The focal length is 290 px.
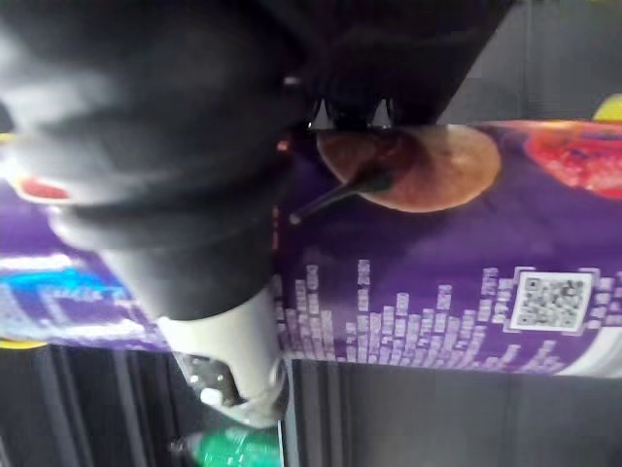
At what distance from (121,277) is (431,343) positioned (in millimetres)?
78

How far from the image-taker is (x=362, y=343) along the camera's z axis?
8.4cm

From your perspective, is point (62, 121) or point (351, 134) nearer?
point (62, 121)

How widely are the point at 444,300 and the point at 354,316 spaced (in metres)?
0.023

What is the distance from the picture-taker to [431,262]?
7.3 cm

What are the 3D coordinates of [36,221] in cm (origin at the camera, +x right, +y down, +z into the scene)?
(-7.4, -0.7, 8.2)

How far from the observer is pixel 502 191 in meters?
0.073

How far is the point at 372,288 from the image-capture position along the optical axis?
0.251 ft

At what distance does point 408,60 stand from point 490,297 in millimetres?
59

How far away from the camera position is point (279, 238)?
0.078 metres

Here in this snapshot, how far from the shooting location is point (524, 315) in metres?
0.075

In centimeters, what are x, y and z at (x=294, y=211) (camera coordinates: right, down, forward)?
(-0.2, -0.9, 7.8)

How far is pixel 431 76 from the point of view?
7.1 centimetres

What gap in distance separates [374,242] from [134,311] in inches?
2.78

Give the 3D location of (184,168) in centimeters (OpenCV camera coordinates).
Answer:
(-1.8, -1.2, 4.6)

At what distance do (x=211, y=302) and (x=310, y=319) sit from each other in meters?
0.030

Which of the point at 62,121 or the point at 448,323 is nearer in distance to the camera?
the point at 62,121

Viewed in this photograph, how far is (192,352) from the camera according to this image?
0.233 feet

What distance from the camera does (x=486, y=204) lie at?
7.3 centimetres

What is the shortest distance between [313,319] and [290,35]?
65 mm
